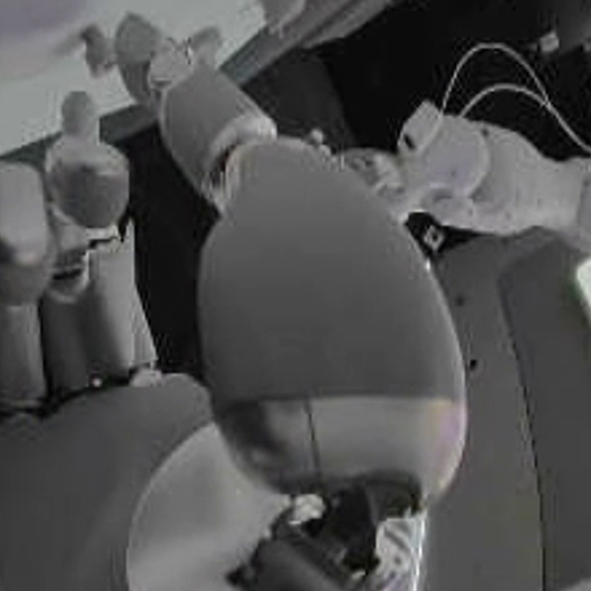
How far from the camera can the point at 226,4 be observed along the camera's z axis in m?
0.220

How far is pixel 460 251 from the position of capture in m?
3.320

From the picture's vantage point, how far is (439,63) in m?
2.878

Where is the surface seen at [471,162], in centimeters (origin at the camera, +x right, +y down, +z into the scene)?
(21.2, -10.8, 40.4)

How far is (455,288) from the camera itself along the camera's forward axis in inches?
124.99

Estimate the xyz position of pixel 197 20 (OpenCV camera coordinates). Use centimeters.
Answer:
(-5.9, -14.9, 20.7)

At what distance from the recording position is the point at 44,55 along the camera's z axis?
10.6 centimetres

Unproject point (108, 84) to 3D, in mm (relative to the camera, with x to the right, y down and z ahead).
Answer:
(-119, -110, 194)

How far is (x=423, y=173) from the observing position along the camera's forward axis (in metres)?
0.420

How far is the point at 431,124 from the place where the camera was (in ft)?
1.279

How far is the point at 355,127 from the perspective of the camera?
11.122ft

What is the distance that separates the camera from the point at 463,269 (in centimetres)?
319.1
